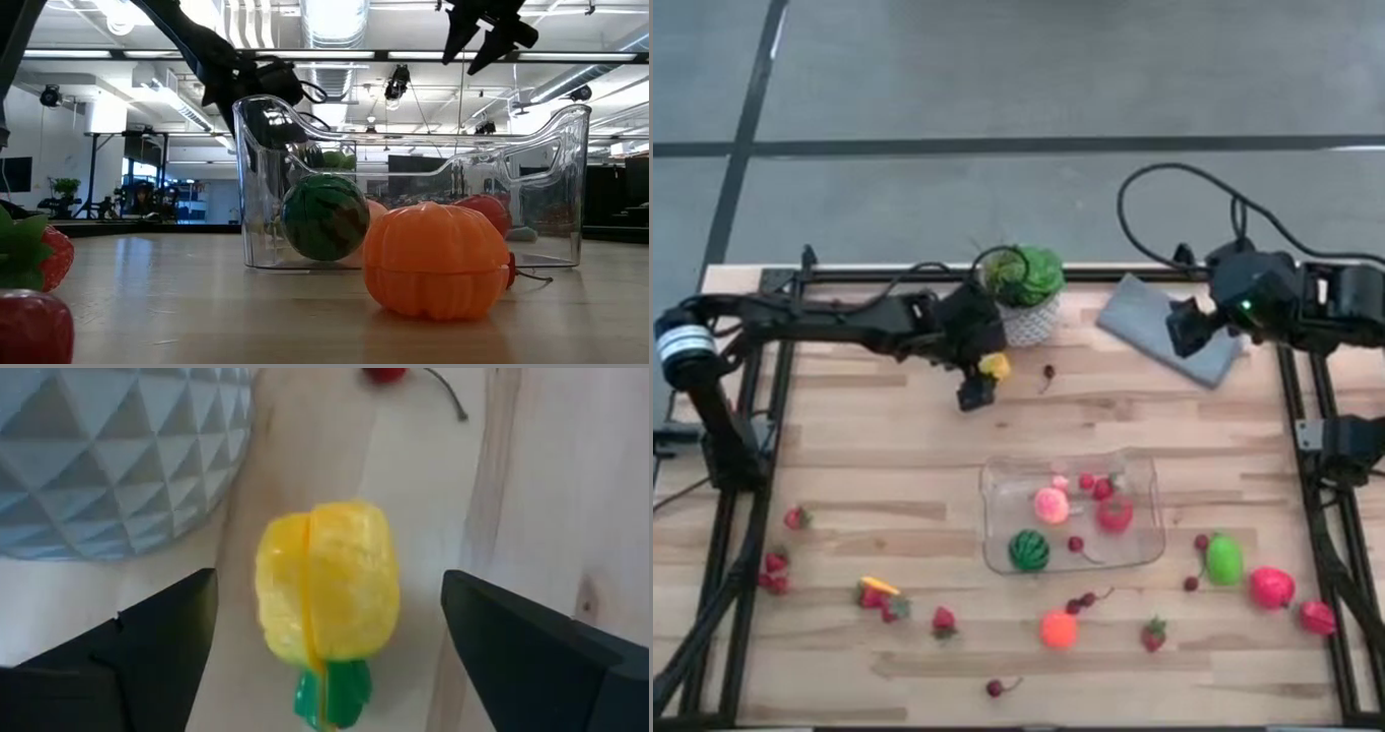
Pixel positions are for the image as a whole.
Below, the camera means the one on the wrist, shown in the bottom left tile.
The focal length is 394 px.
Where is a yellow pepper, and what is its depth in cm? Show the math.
Location: (326, 593)
Edges: (259, 620), (398, 613)
Apparent size = √((398 − 259)² + (620 − 613)²) = 139 px
Physical size ≈ 4.4 cm
Distance from the camera = focal length × physical size / apparent size = 394 × 4.4 / 139 = 12.5 cm
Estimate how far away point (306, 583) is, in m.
0.117
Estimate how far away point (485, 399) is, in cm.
16.2
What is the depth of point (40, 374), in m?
0.065
